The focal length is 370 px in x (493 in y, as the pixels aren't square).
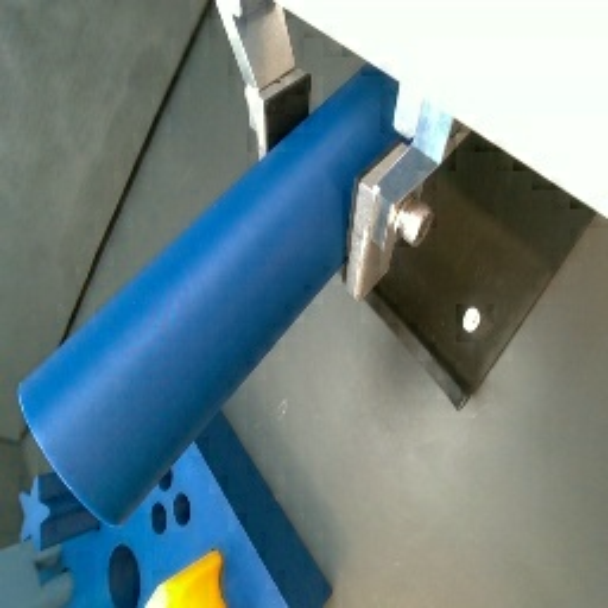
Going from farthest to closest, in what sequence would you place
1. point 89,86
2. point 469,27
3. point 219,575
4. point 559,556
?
point 89,86 > point 219,575 > point 559,556 > point 469,27

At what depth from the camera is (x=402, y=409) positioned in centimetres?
26.1

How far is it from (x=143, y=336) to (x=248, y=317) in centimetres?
3.0

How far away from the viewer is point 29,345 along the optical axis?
45.1 centimetres

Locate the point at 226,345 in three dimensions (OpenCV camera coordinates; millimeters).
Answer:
(-21, 9, 111)

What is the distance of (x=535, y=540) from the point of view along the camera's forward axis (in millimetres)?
218

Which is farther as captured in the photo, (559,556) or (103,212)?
(103,212)

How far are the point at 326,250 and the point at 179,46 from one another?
1.127 ft

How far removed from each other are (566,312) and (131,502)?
9.48 inches

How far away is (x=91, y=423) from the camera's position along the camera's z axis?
93 mm

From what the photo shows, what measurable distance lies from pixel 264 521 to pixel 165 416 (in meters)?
0.203

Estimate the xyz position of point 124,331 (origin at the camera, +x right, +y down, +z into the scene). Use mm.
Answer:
(-47, 5, 101)

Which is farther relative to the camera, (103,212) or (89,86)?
(103,212)

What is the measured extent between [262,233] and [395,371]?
176 mm

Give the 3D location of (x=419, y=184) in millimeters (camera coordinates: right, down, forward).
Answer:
(37, -28, 113)

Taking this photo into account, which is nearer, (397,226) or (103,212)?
(397,226)

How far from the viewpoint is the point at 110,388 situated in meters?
0.096

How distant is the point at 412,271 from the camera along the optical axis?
0.258m

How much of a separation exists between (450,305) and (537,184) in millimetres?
72

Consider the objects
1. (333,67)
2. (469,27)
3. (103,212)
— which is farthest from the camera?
(103,212)

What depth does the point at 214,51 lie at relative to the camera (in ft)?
1.237

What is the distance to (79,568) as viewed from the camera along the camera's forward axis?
339 millimetres

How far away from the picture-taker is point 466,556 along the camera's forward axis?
23.5 centimetres
